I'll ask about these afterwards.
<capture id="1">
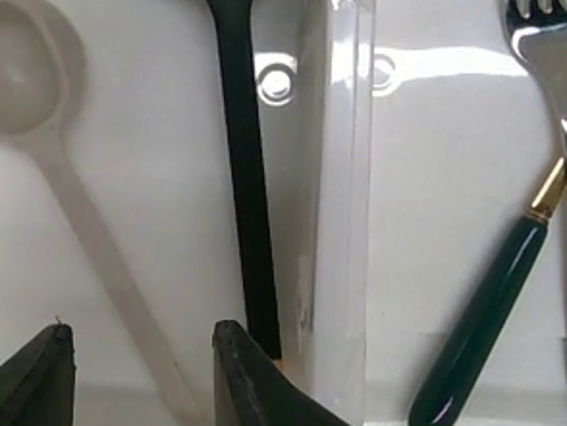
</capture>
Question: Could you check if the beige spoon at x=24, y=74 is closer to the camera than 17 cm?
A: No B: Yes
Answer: A

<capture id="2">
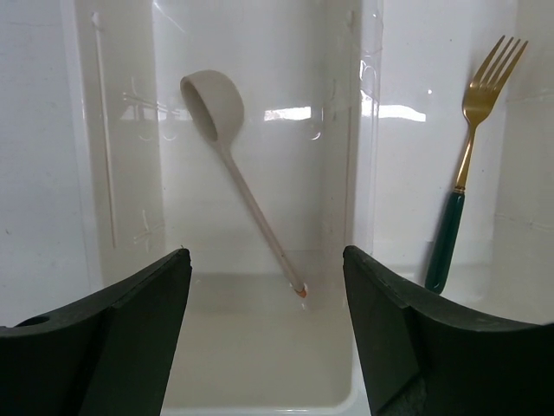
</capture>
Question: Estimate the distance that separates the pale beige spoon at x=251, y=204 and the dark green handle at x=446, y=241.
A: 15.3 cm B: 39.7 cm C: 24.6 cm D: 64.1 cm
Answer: A

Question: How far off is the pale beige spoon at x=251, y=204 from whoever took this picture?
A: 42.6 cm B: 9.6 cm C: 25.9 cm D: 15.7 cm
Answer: C

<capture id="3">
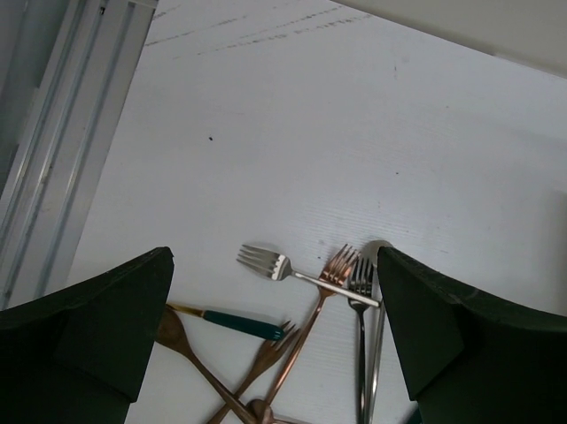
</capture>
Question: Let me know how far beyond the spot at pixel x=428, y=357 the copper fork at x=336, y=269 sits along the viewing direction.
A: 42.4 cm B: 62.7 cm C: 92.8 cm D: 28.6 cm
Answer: D

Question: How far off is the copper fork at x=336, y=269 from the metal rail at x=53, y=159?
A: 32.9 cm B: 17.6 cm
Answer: A

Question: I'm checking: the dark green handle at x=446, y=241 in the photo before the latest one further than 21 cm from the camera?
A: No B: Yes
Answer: B

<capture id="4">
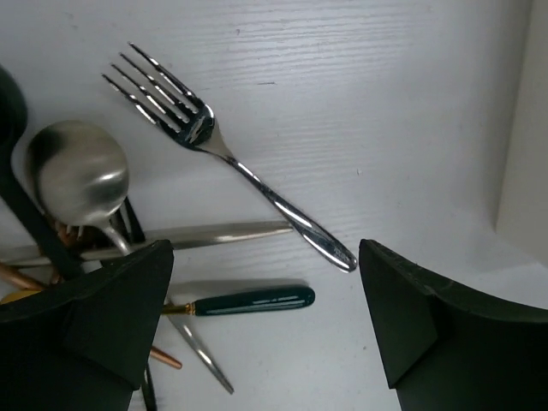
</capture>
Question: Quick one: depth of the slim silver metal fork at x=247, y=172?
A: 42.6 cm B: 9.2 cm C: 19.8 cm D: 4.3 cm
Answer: C

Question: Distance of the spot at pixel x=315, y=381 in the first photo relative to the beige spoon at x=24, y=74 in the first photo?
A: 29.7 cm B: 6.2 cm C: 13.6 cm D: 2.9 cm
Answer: C

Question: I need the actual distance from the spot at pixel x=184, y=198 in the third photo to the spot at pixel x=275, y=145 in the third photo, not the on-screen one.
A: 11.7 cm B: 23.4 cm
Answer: A

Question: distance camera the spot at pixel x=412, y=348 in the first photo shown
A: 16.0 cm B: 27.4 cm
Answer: B

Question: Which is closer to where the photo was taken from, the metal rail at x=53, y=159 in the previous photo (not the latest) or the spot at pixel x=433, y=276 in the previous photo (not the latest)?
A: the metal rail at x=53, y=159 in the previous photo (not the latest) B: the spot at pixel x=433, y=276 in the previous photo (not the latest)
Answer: B

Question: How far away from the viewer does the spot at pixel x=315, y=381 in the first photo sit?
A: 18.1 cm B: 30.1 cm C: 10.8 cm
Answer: A

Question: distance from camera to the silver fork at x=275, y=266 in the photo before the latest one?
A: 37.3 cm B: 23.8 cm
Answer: A

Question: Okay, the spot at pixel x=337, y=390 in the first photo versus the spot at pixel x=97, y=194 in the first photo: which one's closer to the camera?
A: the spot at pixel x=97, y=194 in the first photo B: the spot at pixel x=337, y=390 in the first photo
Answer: B

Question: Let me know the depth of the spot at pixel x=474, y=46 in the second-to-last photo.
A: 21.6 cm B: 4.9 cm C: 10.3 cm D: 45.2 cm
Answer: D

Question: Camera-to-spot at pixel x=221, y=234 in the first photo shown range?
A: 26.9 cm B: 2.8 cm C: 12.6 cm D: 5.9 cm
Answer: A

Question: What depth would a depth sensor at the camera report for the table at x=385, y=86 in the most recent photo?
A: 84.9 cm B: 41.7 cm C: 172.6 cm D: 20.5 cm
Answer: D

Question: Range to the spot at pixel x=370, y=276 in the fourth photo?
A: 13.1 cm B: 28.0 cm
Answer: A

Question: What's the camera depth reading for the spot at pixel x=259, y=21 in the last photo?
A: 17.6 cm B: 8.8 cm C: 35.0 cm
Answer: A

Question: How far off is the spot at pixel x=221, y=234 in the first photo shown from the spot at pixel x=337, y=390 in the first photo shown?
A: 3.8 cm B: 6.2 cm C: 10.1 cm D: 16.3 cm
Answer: C

